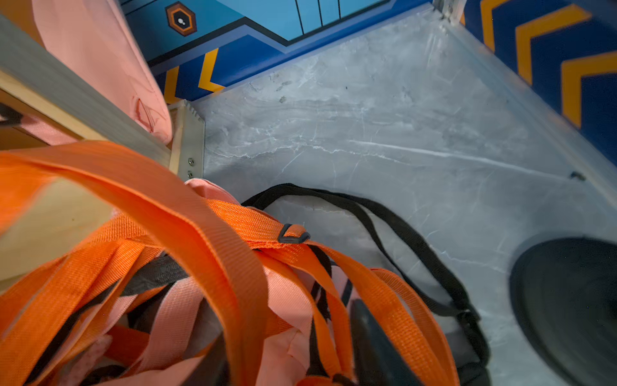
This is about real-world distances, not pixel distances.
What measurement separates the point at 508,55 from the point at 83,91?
56.3 cm

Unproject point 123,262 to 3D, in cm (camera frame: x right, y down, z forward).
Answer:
(-16.7, 6.5, 20.2)

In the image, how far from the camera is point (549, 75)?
11.51 inches

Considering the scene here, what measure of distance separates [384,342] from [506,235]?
0.741 feet

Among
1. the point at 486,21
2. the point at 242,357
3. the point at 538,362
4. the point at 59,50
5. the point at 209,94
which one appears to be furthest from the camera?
the point at 209,94

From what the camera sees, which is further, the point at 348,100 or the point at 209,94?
the point at 209,94

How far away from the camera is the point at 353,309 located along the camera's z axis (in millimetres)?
93

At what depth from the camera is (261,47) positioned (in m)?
0.416

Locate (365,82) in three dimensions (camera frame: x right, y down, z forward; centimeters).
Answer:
(10.1, -15.7, 34.3)

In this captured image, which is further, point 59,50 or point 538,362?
point 59,50

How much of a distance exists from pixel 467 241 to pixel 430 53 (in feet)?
0.892

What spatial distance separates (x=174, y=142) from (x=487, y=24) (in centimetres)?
53.1

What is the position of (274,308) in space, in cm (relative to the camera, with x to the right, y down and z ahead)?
(-2.4, 9.6, 18.5)

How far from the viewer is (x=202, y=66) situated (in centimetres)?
41.9

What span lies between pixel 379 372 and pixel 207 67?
1.627 ft

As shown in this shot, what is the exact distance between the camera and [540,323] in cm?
16.9

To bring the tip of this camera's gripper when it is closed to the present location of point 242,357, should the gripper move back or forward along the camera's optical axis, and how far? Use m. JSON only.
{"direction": "back", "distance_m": 0.024}

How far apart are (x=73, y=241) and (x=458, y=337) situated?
0.528 meters

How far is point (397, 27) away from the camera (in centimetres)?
37.9

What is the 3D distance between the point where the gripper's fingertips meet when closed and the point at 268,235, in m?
0.074

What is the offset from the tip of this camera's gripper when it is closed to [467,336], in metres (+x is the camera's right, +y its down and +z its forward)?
(0.134, 0.062, 0.080)

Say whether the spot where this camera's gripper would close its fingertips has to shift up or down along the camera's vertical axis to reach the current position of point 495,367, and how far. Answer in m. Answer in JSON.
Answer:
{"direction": "down", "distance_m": 0.085}

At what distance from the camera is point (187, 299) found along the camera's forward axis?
232 millimetres

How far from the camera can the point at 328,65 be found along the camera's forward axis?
38.1cm

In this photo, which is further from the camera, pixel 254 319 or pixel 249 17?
pixel 249 17

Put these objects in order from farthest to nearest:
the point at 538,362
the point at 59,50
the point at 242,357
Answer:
the point at 59,50, the point at 538,362, the point at 242,357

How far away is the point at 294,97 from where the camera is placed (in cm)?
36.9
